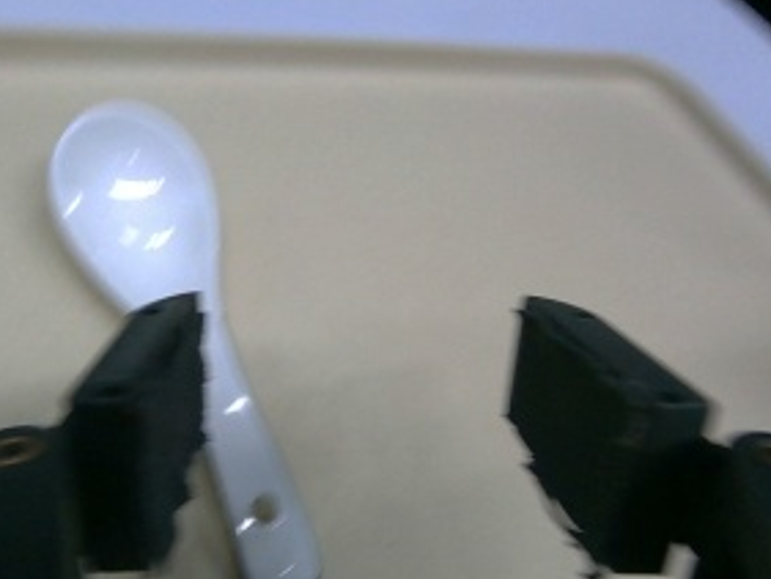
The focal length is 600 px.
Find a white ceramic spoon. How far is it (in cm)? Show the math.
Location: (138, 196)
Edge pixels: (88, 110), (318, 569)
Apparent span = √((318 − 88)² + (569 − 110)²) = 513 px
Actual span ≈ 13.5 cm
Distance from the camera = focal length × actual span ÷ apparent span = 600 × 13.5 ÷ 513 = 15.8 cm
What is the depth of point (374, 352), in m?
0.18
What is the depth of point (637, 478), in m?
0.07
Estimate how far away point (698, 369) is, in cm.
21.7
